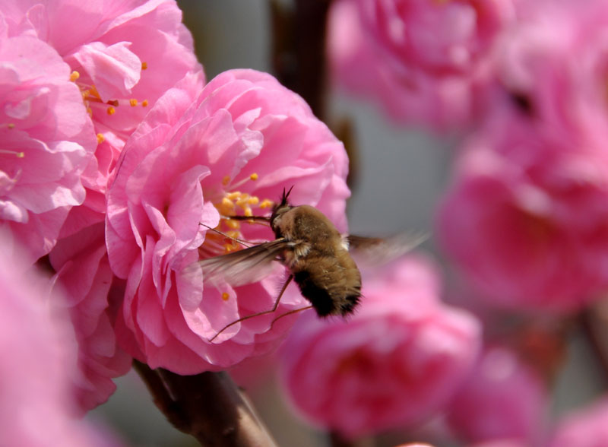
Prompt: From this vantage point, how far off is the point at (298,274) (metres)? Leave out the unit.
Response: 0.117

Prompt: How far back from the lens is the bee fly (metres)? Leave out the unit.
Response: 0.118

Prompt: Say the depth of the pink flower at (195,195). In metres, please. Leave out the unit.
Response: 0.104

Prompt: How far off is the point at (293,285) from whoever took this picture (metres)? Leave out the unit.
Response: 0.118

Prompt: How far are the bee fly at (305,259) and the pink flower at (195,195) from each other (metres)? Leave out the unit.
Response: 0.018

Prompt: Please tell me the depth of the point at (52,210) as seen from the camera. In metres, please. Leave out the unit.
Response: 0.101

